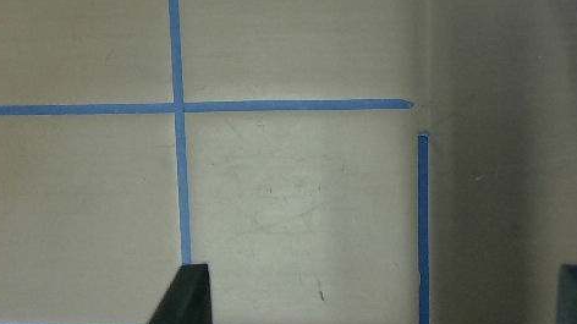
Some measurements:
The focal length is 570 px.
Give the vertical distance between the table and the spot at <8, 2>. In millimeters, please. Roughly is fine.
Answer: Its height is 0 mm.
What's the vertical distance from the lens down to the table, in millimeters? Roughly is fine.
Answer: It's 544 mm up.
